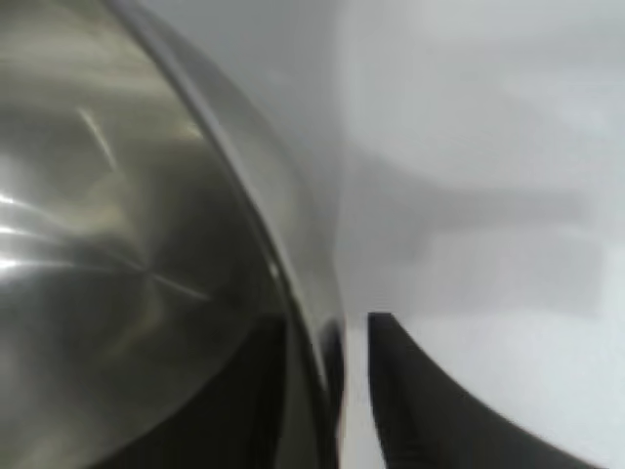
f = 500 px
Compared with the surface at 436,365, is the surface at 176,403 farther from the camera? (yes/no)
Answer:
Yes.
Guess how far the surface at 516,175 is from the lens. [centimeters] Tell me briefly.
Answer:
Somewhere near 13.7 centimetres.
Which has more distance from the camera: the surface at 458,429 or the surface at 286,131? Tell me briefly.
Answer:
The surface at 286,131 is more distant.
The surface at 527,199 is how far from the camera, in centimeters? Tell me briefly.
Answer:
13.6 centimetres from the camera.
